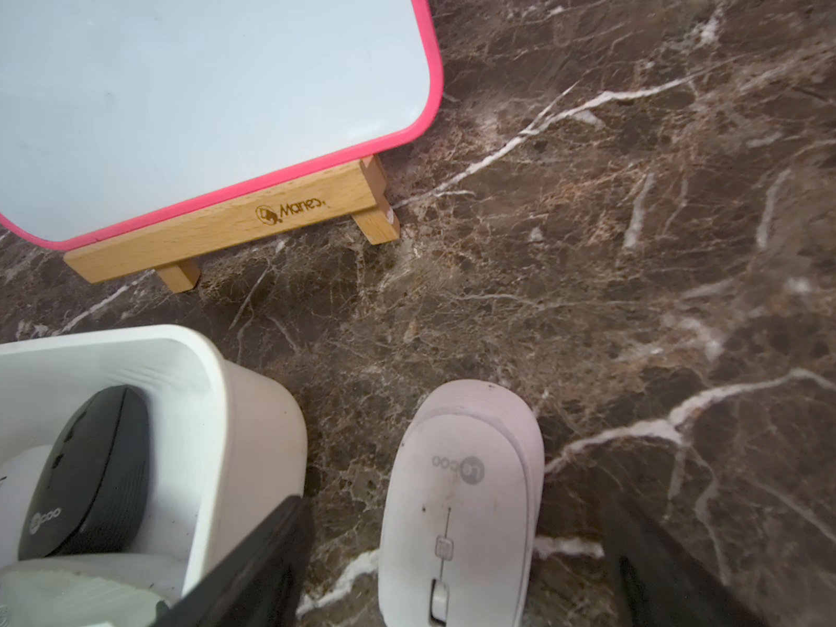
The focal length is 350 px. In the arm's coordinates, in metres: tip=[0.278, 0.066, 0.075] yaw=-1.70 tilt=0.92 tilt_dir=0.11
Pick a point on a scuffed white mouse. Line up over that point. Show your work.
Scuffed white mouse: at (464, 507)
Spot straight below the gripper: (482, 509)
Error right in the picture ≈ -0.006 m
Error up in the picture ≈ 0.000 m
Picture right, in the arm's axes = (cos(yaw), sin(yaw)) = (cos(-1.70), sin(-1.70)) = (-0.129, -0.992)
Picture up, in the arm's axes = (-sin(yaw), cos(yaw)) = (0.992, -0.129)
Move = error right * picture right + error up * picture up = -0.006 * (-0.129, -0.992) + 0.000 * (0.992, -0.129) = (0.001, 0.006) m
Target = tip + move = (0.278, 0.066) + (0.001, 0.006) = (0.279, 0.072) m
Distance to move = sqrt(0.001^2 + 0.006^2) = 0.006 m
Lined up before the move (within 0.02 m)? 0.006 < 0.02, so yes
